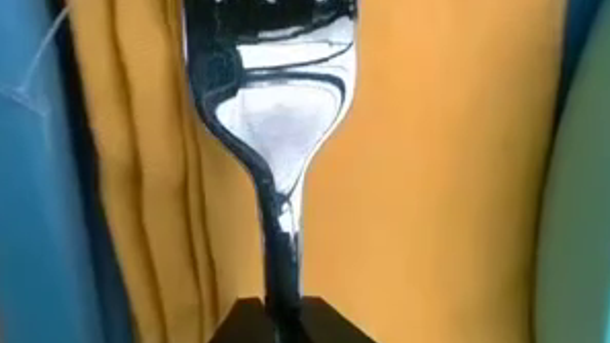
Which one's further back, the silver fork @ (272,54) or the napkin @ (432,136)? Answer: I'd go with the napkin.
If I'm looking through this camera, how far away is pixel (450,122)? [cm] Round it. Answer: Roughly 15 centimeters from the viewpoint.
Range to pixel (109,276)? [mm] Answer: Approximately 102 millimeters.
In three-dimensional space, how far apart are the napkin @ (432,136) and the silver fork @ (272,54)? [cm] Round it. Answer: It's about 6 centimeters.
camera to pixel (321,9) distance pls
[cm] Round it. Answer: Estimated at 10 centimeters.
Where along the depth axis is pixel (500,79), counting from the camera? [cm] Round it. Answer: It's about 16 centimeters away.
